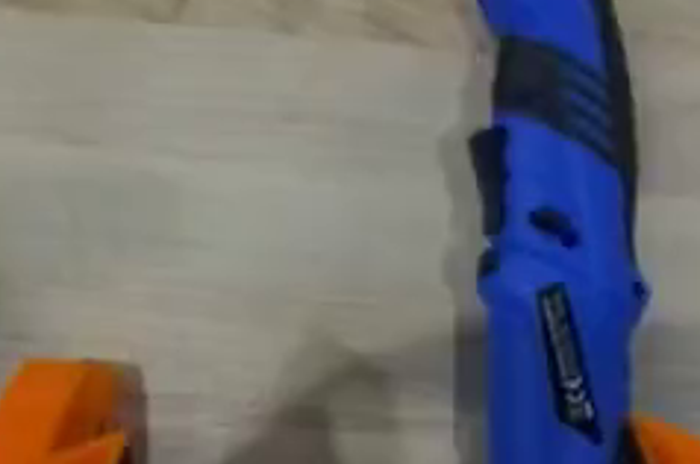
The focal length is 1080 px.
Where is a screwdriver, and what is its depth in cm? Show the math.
Position in the image: (554, 148)
Edges: (488, 315), (646, 305)
Span in the image = sqrt((646 - 488)**2 + (315 - 305)**2) = 158 px
True span ~ 5.2 cm
Distance = focal length * true span / span in the image = 1080 * 5.2 / 158 = 35.5 cm
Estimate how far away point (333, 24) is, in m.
0.382
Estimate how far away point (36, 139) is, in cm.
38.1
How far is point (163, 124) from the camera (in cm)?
38.2
